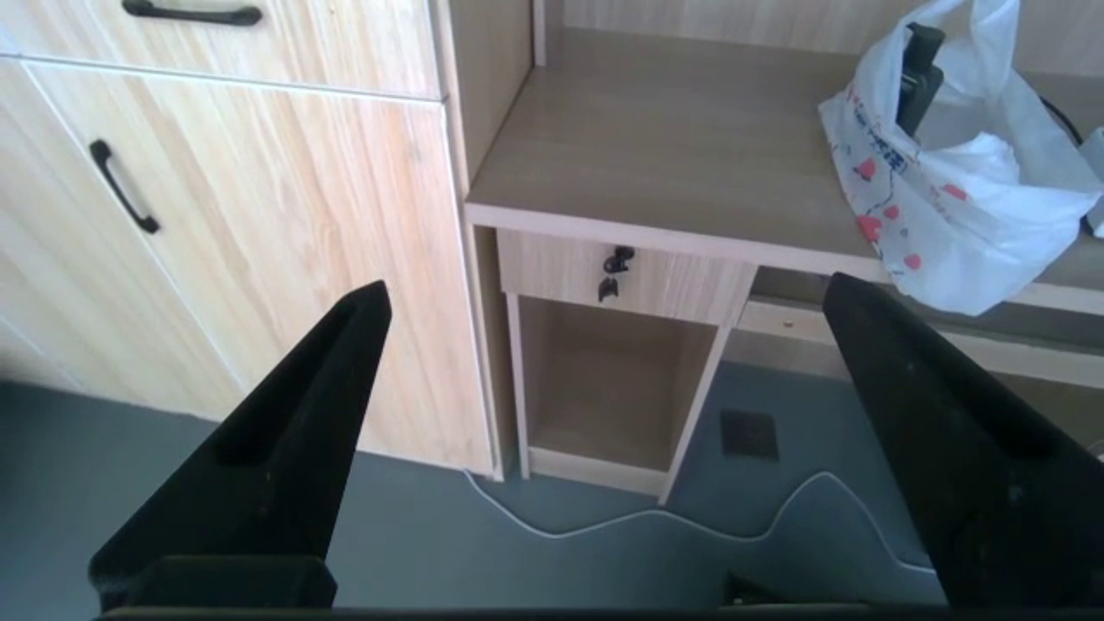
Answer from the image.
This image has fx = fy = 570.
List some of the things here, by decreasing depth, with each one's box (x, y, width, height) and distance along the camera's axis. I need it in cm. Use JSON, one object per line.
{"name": "wooden cabinet", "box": [509, 295, 210, 202], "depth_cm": 103.5}
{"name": "wooden cabinet", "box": [0, 60, 243, 354], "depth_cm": 78.7}
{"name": "wooden cabinet", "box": [33, 64, 459, 407], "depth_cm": 61.8}
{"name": "wooden cabinet", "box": [0, 0, 442, 100], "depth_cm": 47.0}
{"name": "white plastic bag", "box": [819, 0, 285, 316], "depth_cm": 46.9}

